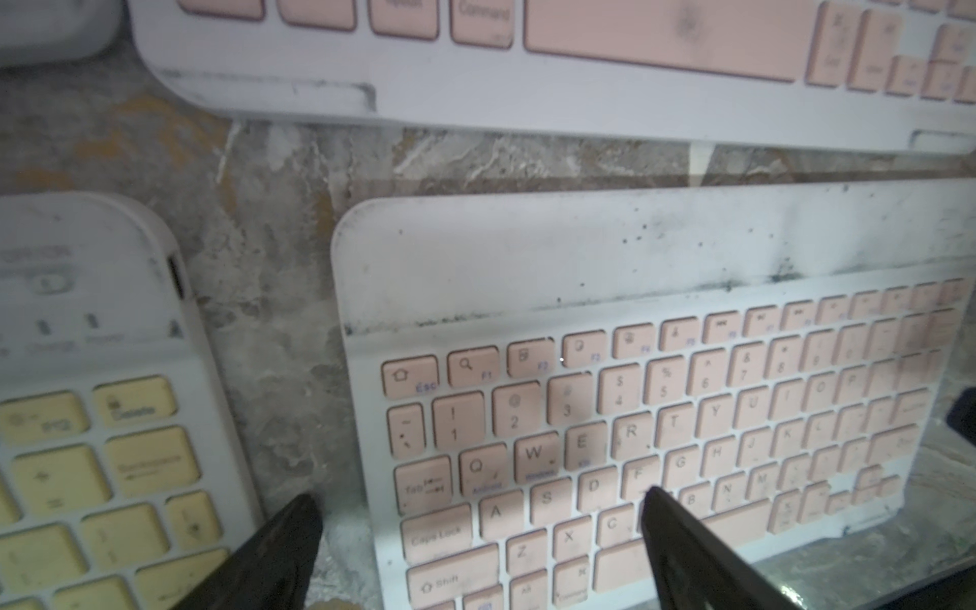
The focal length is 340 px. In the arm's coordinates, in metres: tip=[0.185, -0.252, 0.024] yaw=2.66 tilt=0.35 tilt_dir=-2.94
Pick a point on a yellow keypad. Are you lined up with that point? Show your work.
Yellow keypad: pixel (123, 535)
Going straight down, the gripper lands at: (473, 485)
Error right in the picture ≈ -0.084 m
Error up in the picture ≈ 0.006 m, after correcting for the viewing angle (in raw pixels, the point is below the landing spot)
Picture right, in the arm's axes = (cos(yaw), sin(yaw)) = (cos(2.66), sin(2.66)) = (-0.886, 0.463)
Picture up, in the arm's axes = (-sin(yaw), cos(yaw)) = (-0.463, -0.886)
Move = error right × picture right + error up × picture up = -0.084 × (-0.886, 0.463) + 0.006 × (-0.463, -0.886) = (0.072, -0.044) m
Target = tip + move = (0.185, -0.252) + (0.072, -0.044) = (0.257, -0.296) m
Length of the move = √(0.072² + (-0.044)²) = 0.084 m
Lined up (within 0.02 m)? 0.084 ≥ 0.02, so no
